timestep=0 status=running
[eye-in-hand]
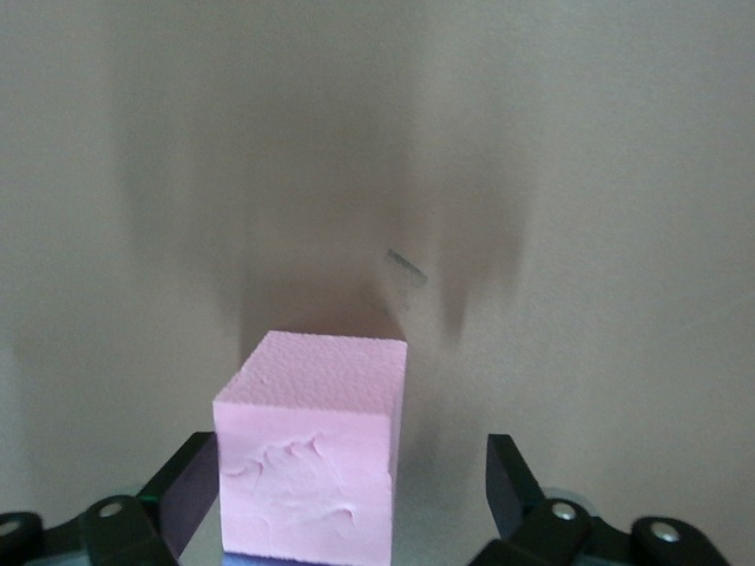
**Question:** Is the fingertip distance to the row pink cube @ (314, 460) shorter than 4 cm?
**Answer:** Yes.

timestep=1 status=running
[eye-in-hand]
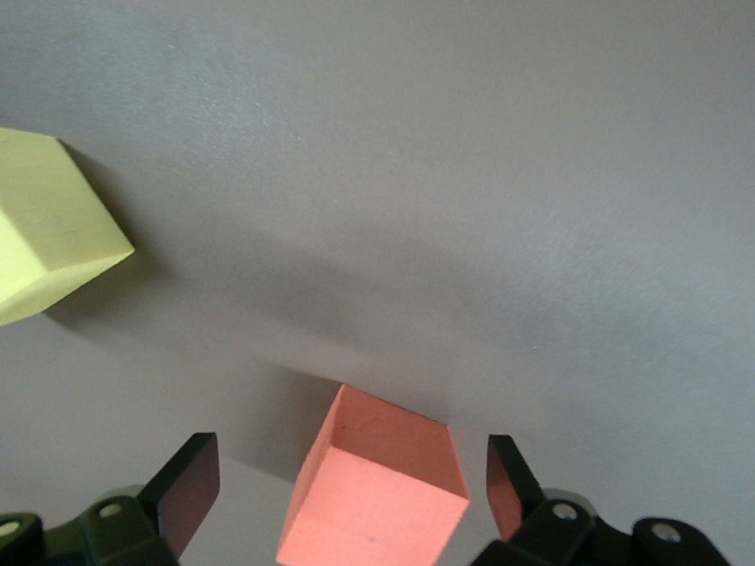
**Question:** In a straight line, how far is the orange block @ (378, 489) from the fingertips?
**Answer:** Looks like 2.7 cm.

